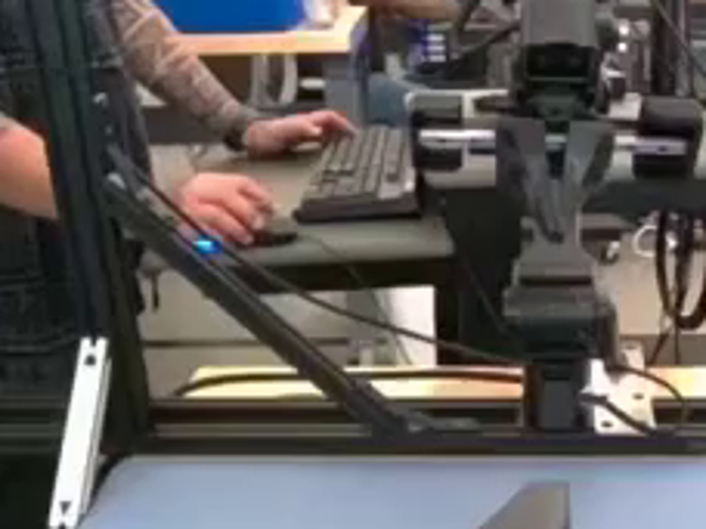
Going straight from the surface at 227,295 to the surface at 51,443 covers 6.8 in.
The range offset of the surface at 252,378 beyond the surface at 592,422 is 4.7 in.
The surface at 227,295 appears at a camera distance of 31.5 in.
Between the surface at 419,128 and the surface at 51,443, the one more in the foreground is the surface at 419,128.
